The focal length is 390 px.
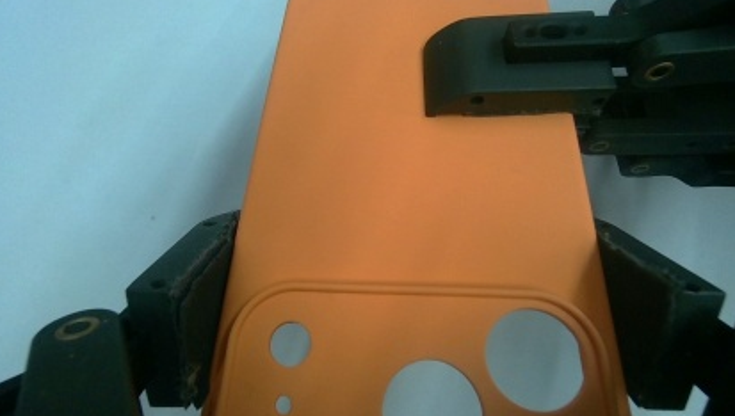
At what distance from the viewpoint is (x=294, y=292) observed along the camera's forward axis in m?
0.069

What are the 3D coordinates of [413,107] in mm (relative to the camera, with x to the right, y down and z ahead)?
(10, -21, 81)

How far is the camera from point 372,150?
0.256 feet

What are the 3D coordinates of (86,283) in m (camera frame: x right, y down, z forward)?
(-0.111, 0.030, 0.151)

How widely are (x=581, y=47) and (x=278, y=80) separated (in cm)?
6.1

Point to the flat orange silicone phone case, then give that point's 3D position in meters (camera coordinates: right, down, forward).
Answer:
(415, 216), at (0.009, 0.002, 0.073)

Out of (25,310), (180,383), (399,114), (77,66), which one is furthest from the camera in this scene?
(77,66)

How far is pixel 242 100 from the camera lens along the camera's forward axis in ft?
0.609

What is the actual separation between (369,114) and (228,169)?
0.112 metres

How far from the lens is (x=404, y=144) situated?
78 mm

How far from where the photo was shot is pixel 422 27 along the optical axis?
87mm

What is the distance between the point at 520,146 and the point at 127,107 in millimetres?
177

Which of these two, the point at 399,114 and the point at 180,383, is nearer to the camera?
the point at 180,383

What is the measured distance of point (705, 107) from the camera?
98 mm

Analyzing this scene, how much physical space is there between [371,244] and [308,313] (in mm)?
17

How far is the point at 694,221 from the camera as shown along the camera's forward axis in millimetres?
194

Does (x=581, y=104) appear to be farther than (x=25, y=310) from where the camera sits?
No

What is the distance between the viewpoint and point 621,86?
8.1 centimetres
